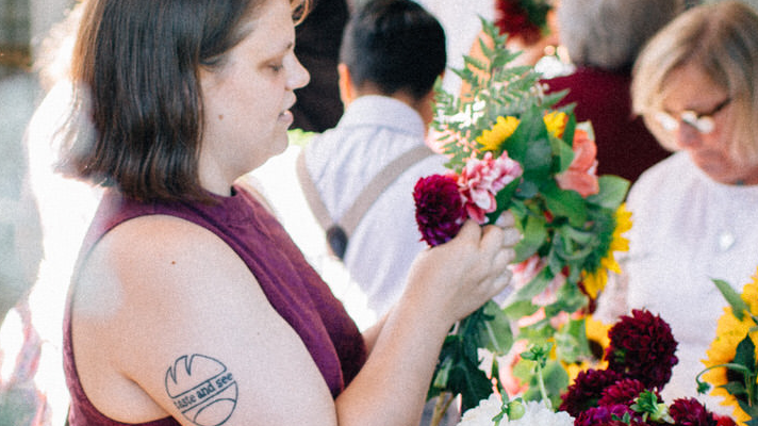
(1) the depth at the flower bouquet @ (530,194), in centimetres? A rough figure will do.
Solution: Around 170 centimetres.
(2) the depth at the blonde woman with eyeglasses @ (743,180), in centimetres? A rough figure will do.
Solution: Around 227 centimetres.
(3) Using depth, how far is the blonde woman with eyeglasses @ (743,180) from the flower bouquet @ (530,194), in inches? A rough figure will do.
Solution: Estimated: 27 inches.
